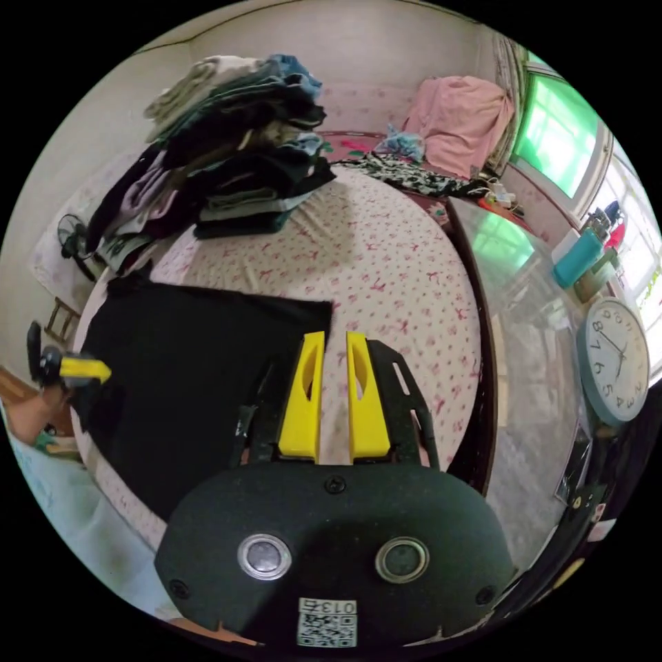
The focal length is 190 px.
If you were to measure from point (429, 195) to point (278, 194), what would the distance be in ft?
2.052

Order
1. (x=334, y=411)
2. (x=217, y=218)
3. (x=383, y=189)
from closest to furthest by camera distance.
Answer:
(x=334, y=411), (x=217, y=218), (x=383, y=189)

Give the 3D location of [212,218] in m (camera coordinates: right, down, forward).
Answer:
(-0.272, -0.267, 0.340)

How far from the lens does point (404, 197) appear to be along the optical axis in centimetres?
44.9

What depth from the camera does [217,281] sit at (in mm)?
329

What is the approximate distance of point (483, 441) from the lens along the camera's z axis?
201 mm

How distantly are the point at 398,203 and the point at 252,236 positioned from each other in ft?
1.260

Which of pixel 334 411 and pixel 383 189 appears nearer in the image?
pixel 334 411

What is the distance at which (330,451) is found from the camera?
210mm

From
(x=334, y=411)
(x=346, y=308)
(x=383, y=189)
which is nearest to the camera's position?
(x=334, y=411)

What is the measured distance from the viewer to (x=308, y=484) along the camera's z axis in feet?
0.145

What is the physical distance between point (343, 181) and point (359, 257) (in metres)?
0.370

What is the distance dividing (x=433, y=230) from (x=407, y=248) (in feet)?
0.387

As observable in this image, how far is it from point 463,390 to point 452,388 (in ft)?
0.064

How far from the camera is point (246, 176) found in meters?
0.269

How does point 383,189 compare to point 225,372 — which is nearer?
point 225,372

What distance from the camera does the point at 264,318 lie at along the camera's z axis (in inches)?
11.36

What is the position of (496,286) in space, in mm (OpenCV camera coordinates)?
(311, -94, 280)

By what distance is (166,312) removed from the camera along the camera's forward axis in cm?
30.5

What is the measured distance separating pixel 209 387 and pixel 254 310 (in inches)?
5.42

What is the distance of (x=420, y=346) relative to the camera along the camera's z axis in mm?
262

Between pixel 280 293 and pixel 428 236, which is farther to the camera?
pixel 428 236

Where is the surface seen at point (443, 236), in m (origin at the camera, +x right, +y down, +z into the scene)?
(0.261, -0.232, 0.373)
